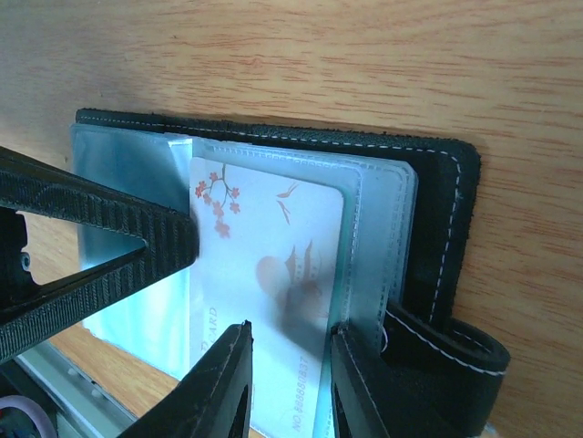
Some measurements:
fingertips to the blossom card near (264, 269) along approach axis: 1.4 centimeters.
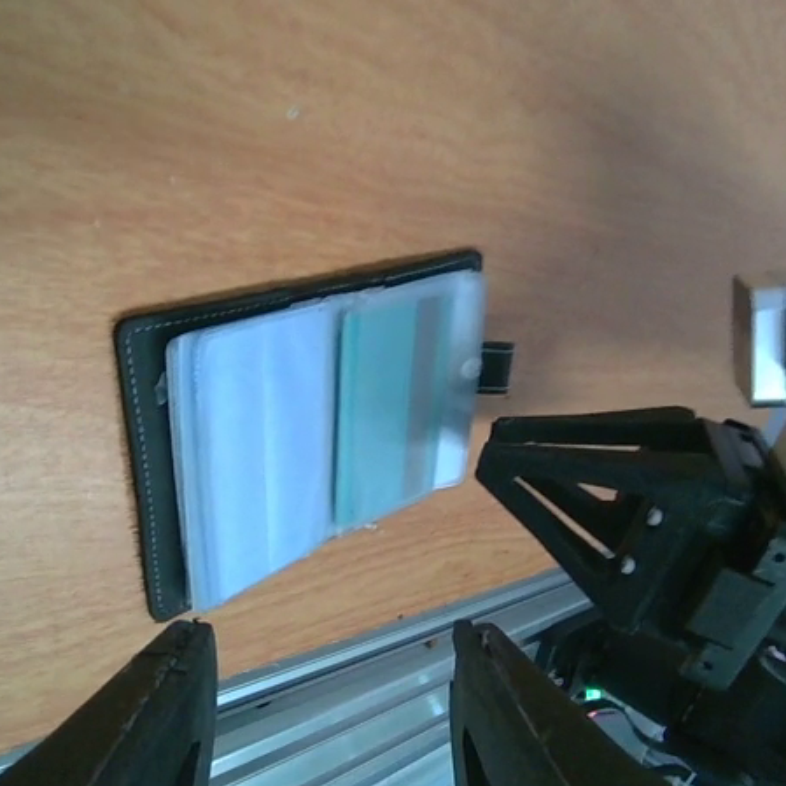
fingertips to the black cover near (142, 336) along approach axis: 10.5 centimeters.
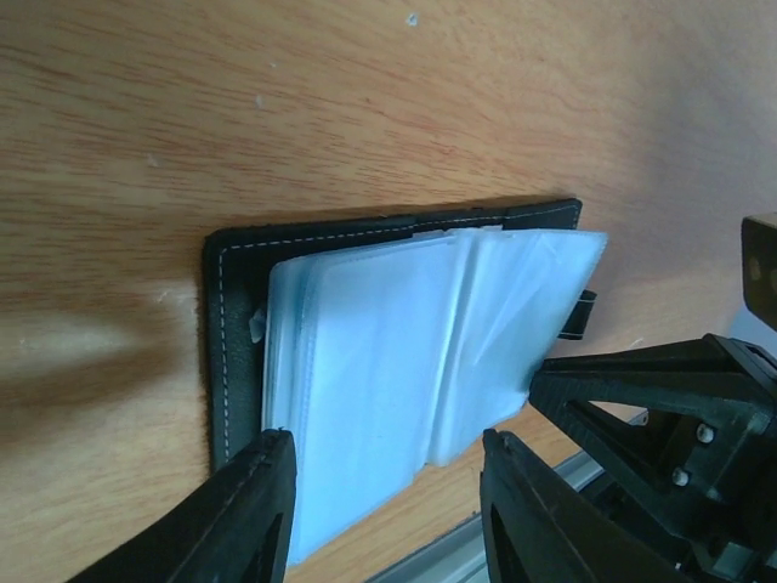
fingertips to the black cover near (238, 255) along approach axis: 2.0 centimeters.
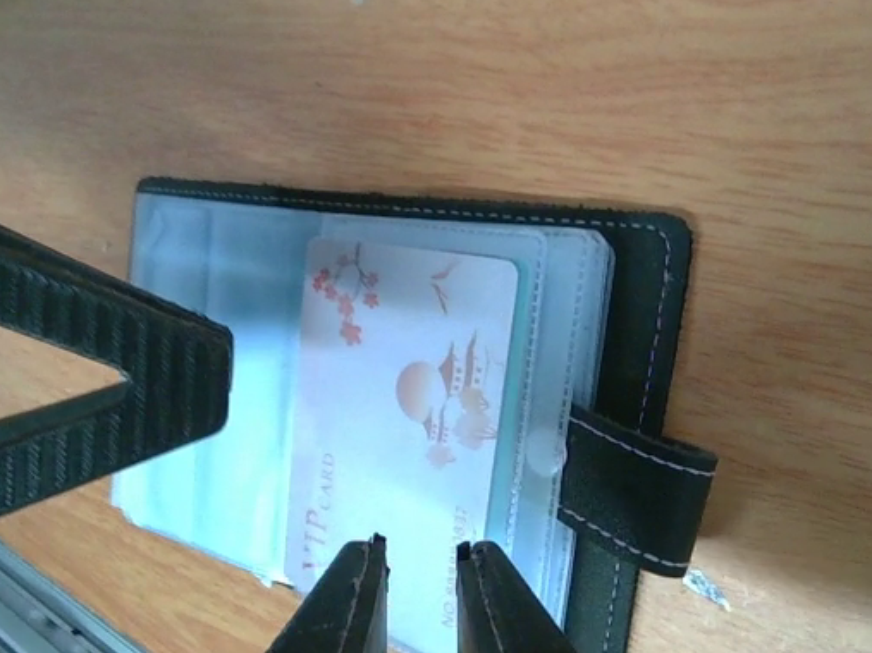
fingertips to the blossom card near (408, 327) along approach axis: 5.7 centimeters.
